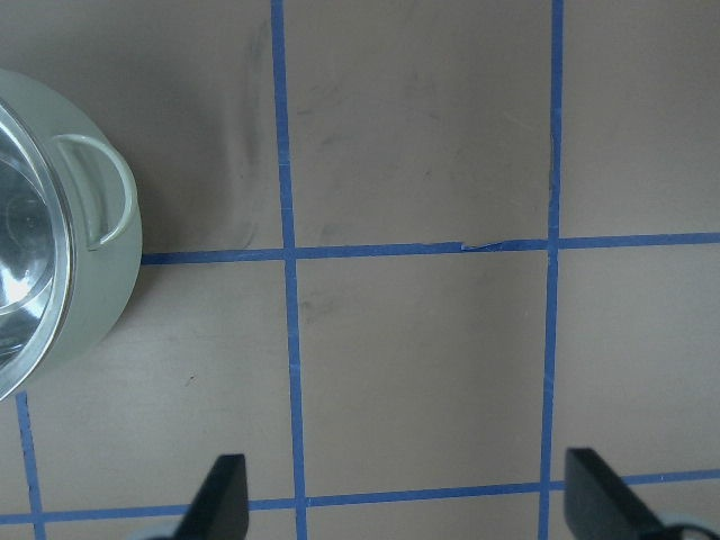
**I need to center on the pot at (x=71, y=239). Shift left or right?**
Easy: left.

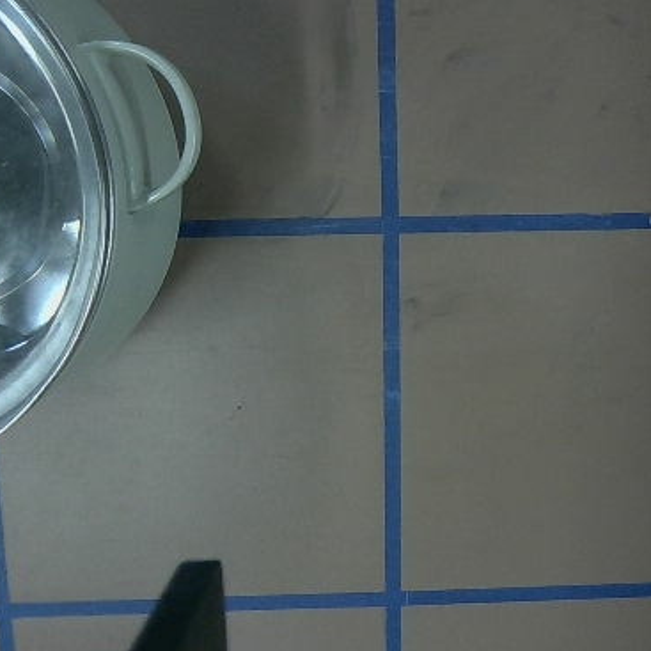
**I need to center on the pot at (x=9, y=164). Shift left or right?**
Easy: left.

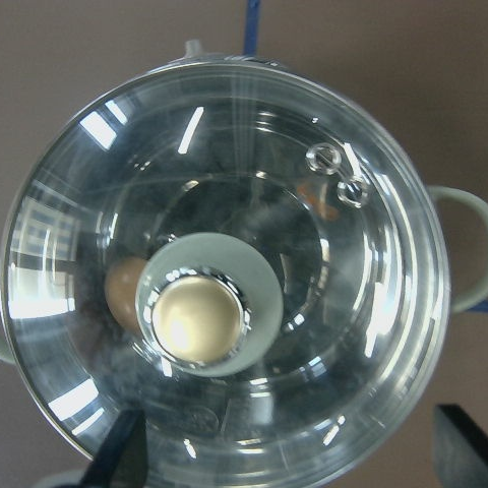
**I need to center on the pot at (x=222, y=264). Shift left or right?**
Easy: left.

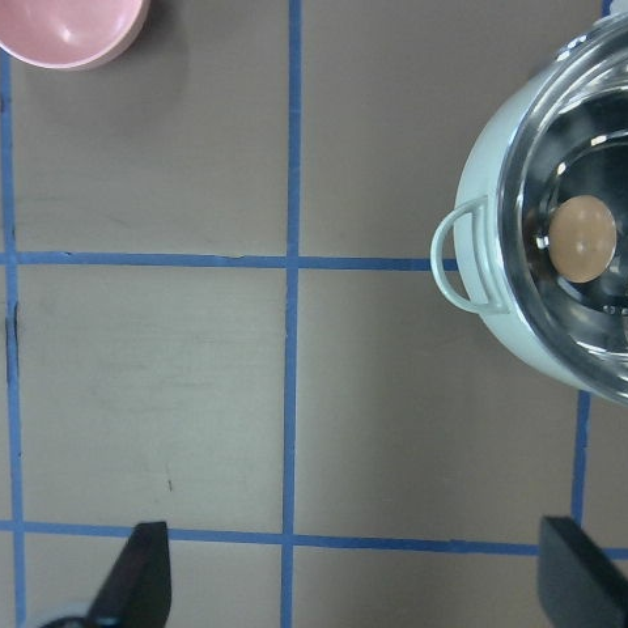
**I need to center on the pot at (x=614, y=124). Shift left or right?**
Easy: right.

